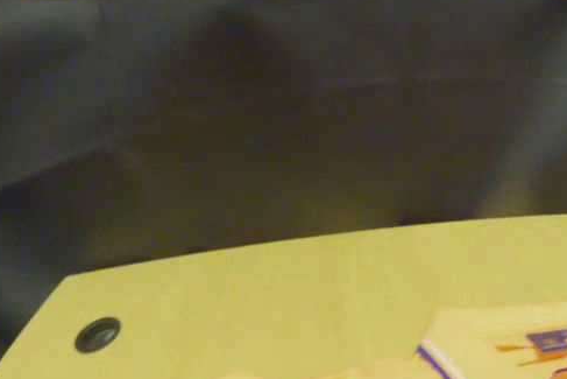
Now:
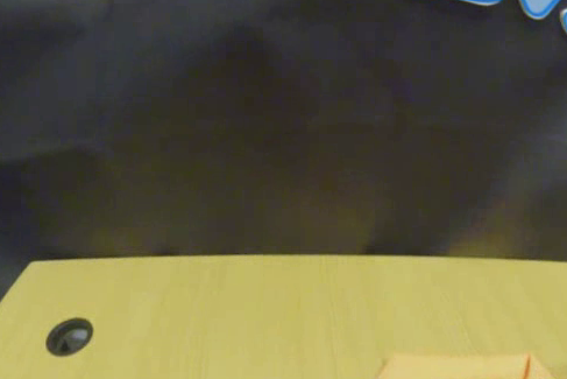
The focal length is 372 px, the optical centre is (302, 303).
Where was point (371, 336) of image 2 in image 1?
[417, 300]
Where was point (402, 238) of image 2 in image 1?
[435, 204]
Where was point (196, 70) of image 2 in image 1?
[193, 62]
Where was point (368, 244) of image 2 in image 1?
[401, 214]
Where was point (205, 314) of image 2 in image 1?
[236, 298]
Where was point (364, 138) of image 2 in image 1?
[370, 102]
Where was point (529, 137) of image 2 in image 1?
[534, 80]
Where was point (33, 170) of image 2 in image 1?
[55, 181]
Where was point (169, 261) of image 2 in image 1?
[199, 257]
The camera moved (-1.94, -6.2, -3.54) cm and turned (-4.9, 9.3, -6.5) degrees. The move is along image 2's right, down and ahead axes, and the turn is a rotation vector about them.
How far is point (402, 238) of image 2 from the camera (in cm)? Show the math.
Match in image 1: (435, 204)
Lens distortion: too large to triangulate
Depth by eye ≈ 46.1 cm
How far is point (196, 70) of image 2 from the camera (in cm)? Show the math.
Match in image 1: (193, 62)
Lens distortion: too large to triangulate
Depth by eye ≈ 29.3 cm
